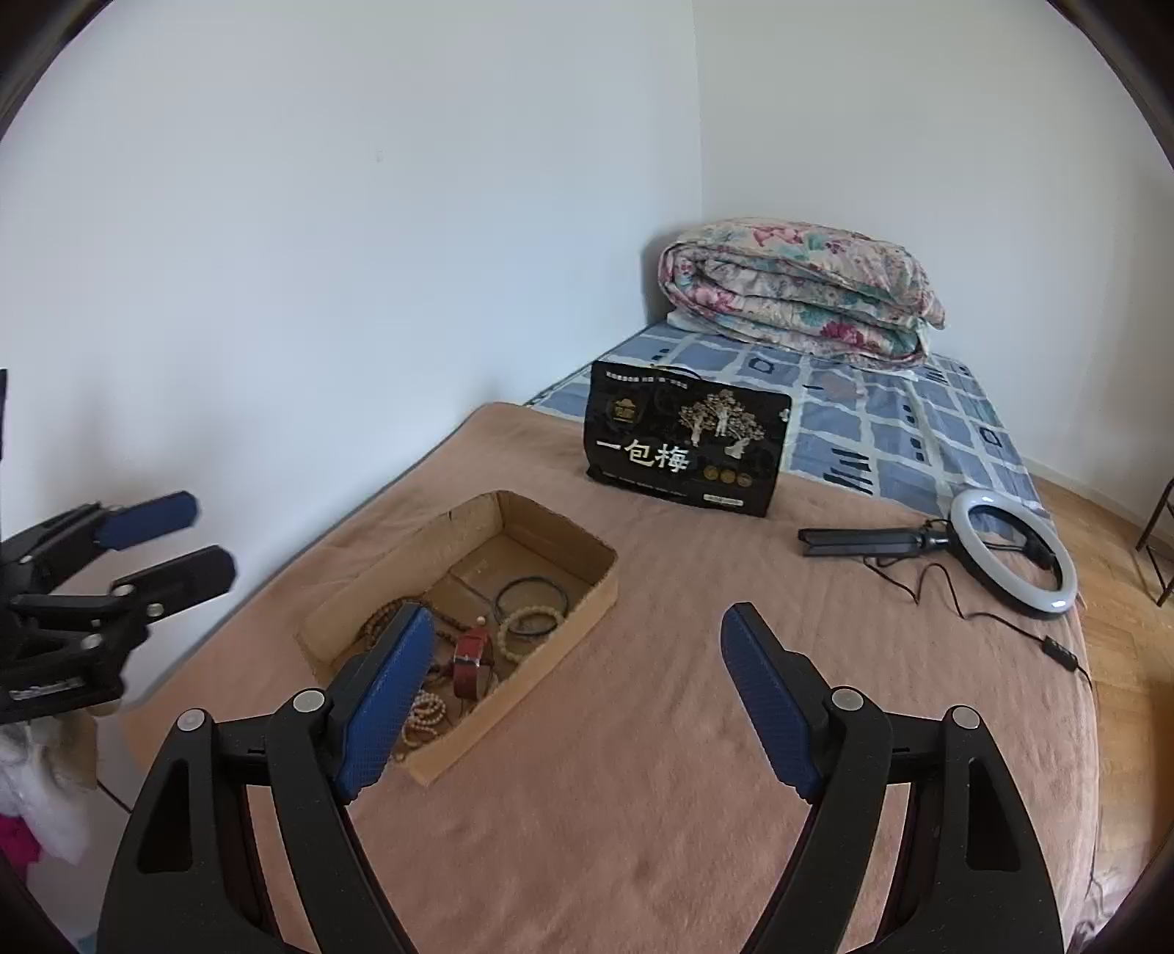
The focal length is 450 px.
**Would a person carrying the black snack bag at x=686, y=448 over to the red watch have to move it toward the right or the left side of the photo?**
left

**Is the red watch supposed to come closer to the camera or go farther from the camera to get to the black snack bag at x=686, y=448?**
farther

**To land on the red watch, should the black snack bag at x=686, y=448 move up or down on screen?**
down

